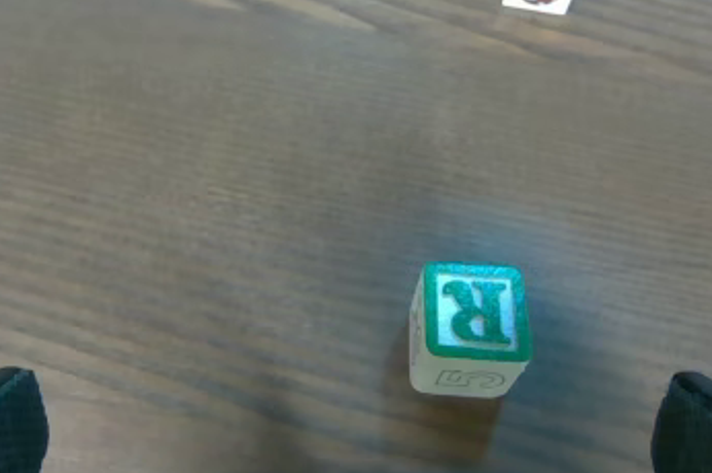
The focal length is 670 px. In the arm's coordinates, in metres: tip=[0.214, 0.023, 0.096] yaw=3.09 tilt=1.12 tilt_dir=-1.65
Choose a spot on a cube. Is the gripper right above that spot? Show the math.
Cube: at (470, 334)
Going straight down, the gripper lands: below the picture
Offset right in the picture ≈ 0.041 m
Offset up in the picture ≈ 0.048 m
Picture right, in the arm's axes = (cos(yaw), sin(yaw)) = (cos(3.09), sin(3.09)) = (-0.999, 0.052)
Picture up, in the arm's axes = (-sin(yaw), cos(yaw)) = (-0.052, -0.999)
Move = offset right × picture right + offset up × picture up = 0.041 × (-0.999, 0.052) + 0.048 × (-0.052, -0.999) = (-0.043, -0.046) m
Goal = tip + move = (0.214, 0.023) + (-0.043, -0.046) = (0.171, -0.023) m
Distance to move = √((-0.043)² + (-0.046)²) = 0.063 m
Lined up (within 0.02 m)? 0.063 ≥ 0.02, so no
